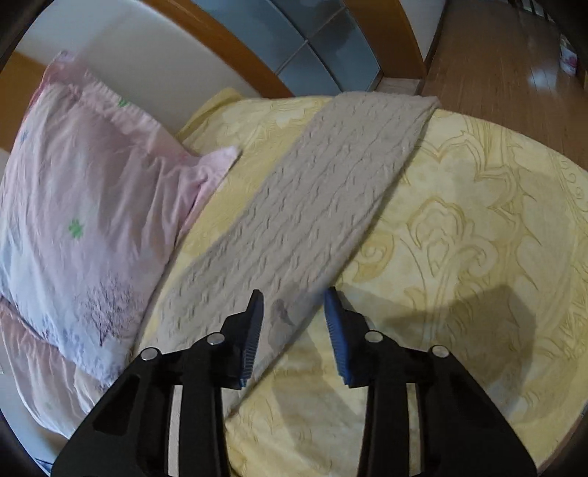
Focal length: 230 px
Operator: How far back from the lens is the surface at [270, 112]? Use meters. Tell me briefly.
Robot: The distance between the lens and the surface at [270, 112] is 0.239 m.
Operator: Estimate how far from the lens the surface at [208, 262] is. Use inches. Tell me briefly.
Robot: From the viewpoint of this photo, the surface at [208, 262] is 7.3 in away.
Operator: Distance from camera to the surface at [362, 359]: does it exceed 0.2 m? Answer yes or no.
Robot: No.
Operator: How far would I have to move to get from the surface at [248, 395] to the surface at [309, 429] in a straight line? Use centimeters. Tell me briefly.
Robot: The straight-line distance between the surface at [248, 395] and the surface at [309, 429] is 5.5 cm.
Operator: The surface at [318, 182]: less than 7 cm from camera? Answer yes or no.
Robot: No.
